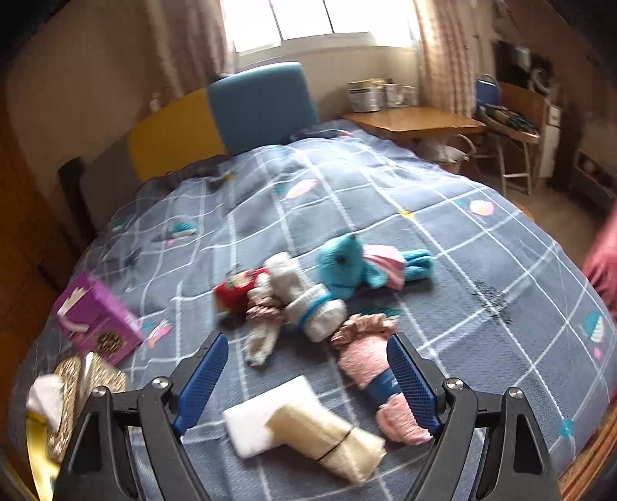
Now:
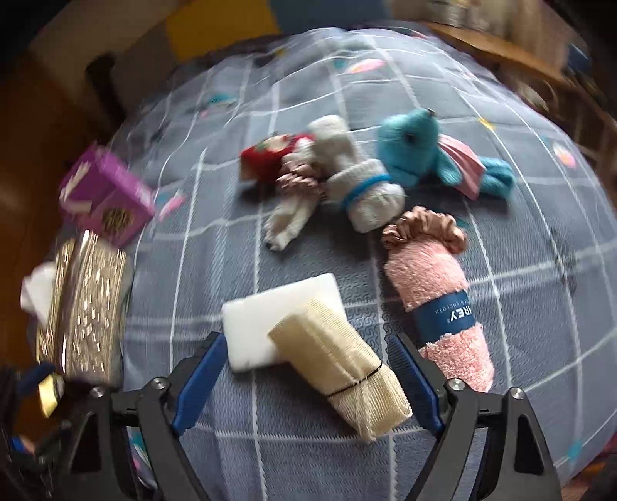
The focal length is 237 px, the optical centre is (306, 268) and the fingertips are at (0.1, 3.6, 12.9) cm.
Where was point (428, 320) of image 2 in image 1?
[378, 390]
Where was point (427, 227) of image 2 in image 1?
[364, 327]
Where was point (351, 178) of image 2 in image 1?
[302, 304]
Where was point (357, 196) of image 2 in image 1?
[309, 317]
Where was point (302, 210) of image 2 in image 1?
[271, 333]
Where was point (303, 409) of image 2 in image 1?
[302, 475]
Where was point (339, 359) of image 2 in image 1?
[320, 430]
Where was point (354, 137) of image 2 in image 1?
[300, 267]
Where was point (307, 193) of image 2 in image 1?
[272, 319]
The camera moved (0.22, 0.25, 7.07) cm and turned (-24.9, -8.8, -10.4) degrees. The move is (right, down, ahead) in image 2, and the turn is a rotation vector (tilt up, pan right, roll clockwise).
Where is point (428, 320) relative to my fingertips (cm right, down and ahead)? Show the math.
Match in image 1: (378, 390)
Lens distortion: too large to triangulate
Depth by eye ≈ 13.9 cm
Right of the camera ≈ 8.0 cm
Down from the camera ≈ 3.4 cm
From the fingertips = (right, down, depth) - fingertips = (8.0, 3.4, 13.9) - (0.1, 3.6, 12.9) = (7.9, -0.2, 1.0) cm
Would closing now pinch that exact spot? no
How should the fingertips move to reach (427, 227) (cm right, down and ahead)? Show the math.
Match in image 1: (364, 327)
Lens distortion: too large to triangulate
Depth by eye ≈ 15.0 cm
Right of the camera ≈ 8.6 cm
Down from the camera ≈ -2.9 cm
From the fingertips = (right, down, depth) - fingertips = (8.6, -2.9, 15.0) - (0.1, 3.6, 12.9) = (8.5, -6.5, 2.1) cm
Would closing now pinch that exact spot? no
